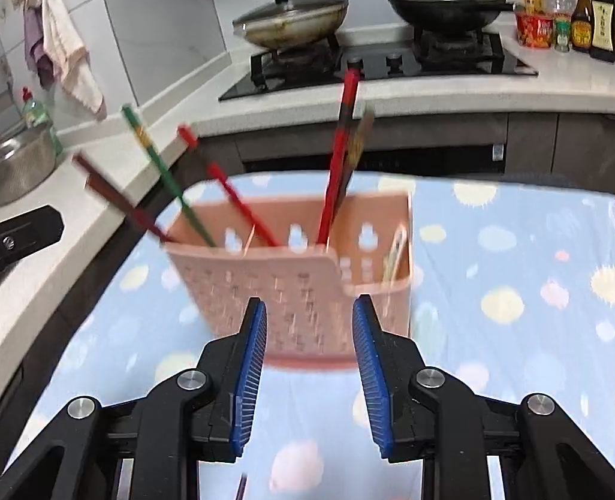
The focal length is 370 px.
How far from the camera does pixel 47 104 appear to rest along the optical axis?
2.615ft

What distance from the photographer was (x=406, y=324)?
291 millimetres

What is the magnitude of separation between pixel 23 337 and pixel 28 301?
0.048 m

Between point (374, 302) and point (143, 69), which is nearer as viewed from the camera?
point (374, 302)

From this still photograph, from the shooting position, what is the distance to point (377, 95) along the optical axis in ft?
2.216

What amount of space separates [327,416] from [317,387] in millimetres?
31

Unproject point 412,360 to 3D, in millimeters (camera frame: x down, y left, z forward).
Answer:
(29, -27, 91)

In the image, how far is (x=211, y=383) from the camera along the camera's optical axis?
7.9 cm

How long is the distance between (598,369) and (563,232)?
0.196 metres

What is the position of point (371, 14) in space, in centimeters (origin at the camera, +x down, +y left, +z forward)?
(-77.3, -21.5, 103.6)

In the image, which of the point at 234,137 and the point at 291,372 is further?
the point at 234,137

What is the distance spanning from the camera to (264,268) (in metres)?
0.253

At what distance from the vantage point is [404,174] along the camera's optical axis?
78.6 cm

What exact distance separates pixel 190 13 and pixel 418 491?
1251 millimetres

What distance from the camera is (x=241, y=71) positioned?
1.075 m

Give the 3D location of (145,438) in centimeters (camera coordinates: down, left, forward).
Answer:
(3.8, 3.2, 6.2)

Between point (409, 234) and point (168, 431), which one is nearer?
point (168, 431)

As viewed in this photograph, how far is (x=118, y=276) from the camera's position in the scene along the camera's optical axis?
48.7 centimetres

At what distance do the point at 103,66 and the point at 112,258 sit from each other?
50.7 centimetres

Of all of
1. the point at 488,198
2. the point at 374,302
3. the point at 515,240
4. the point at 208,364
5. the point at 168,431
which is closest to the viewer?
the point at 168,431

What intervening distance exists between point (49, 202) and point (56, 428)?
0.730 m

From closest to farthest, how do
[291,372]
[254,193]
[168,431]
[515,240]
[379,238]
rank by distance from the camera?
1. [168,431]
2. [379,238]
3. [291,372]
4. [515,240]
5. [254,193]

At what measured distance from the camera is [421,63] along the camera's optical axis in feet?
2.584
